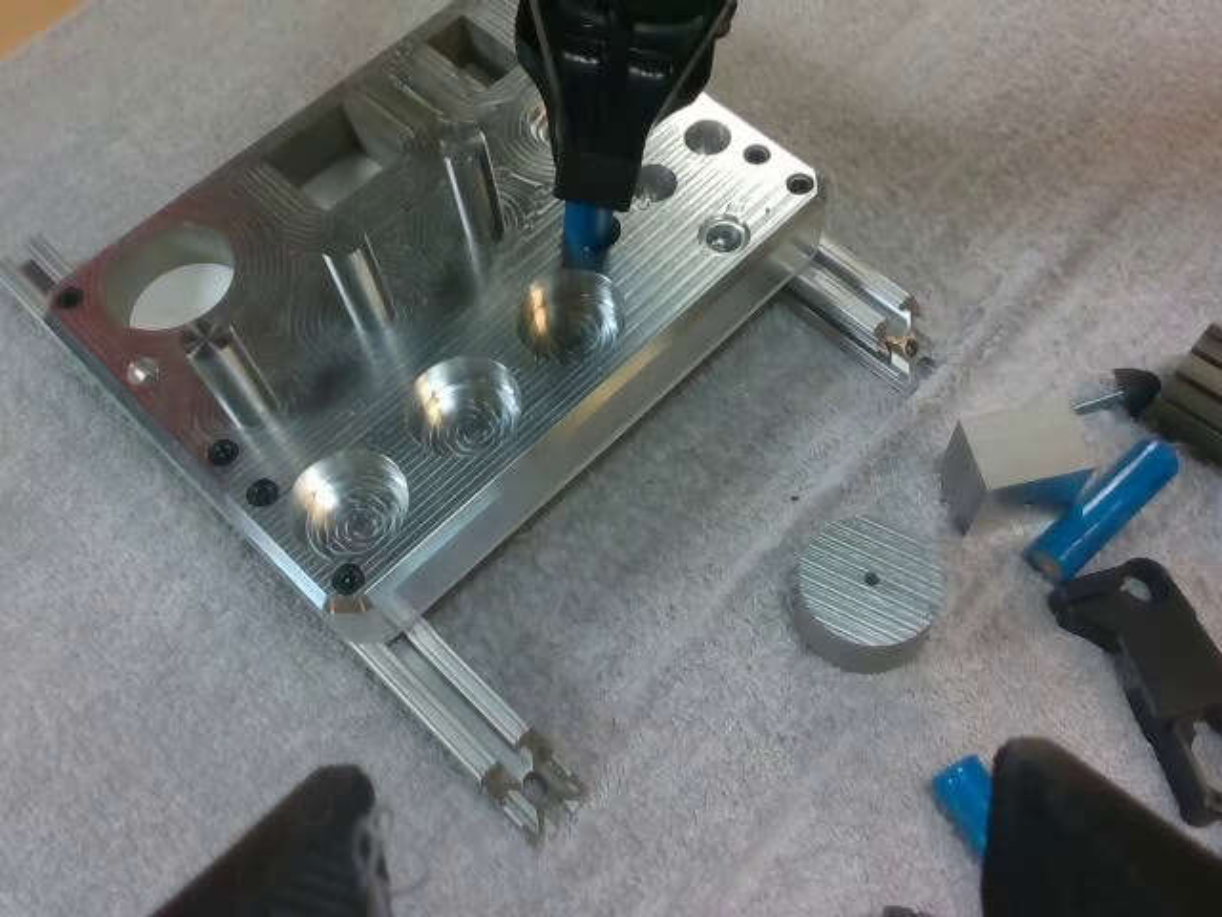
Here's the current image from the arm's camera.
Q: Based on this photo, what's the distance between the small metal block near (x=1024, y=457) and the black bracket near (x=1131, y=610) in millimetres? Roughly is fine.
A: 65
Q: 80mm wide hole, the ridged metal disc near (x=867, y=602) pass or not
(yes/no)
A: yes
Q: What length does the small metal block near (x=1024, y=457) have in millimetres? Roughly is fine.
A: 52
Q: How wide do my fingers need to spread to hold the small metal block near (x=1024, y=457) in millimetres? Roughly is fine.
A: 34
